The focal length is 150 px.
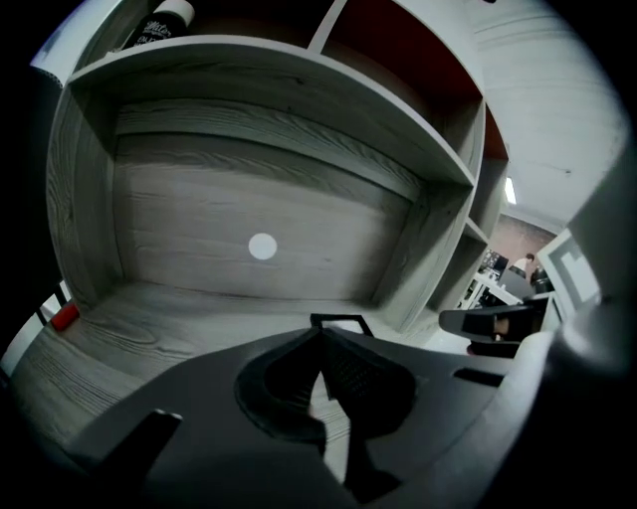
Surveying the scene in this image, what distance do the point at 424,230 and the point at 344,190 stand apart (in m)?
0.186

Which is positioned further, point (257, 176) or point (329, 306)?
point (329, 306)

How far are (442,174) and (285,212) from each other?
0.940ft

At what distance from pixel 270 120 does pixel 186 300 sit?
0.323 metres

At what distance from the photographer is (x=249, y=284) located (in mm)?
274

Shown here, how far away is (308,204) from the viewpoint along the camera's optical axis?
0.249 metres

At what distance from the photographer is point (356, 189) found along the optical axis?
0.261 m

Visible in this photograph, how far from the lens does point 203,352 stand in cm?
15.1

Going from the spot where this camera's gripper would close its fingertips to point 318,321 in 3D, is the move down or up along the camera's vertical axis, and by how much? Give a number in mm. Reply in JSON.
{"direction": "down", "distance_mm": 69}

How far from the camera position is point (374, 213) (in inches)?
11.53

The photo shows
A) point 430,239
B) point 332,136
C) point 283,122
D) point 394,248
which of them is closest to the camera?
point 283,122

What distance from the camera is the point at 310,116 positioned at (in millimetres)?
167

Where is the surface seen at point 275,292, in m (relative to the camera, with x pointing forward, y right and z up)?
(0.297, -0.088, -0.079)

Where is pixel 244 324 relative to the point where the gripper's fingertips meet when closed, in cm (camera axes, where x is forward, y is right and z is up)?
(10.8, -12.8, -6.2)

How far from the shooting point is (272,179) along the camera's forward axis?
0.708 feet

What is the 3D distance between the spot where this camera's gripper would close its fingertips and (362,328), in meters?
0.195

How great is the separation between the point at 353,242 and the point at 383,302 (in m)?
0.180

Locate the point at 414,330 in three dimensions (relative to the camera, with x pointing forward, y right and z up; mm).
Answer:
(305, 232, -185)

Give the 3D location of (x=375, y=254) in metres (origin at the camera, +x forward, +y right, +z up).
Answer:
(0.337, 0.133, 0.001)

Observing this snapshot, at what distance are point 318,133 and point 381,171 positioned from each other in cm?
13.2

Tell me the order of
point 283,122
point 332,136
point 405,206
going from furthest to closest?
point 405,206 > point 332,136 > point 283,122

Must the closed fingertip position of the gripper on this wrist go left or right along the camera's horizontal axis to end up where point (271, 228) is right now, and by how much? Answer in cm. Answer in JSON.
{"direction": "left", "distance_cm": 8.8}

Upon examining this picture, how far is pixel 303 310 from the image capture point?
0.953 ft

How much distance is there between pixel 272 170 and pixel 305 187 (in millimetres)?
59

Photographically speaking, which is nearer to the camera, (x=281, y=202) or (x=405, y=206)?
(x=281, y=202)

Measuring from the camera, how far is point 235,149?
18.0 centimetres
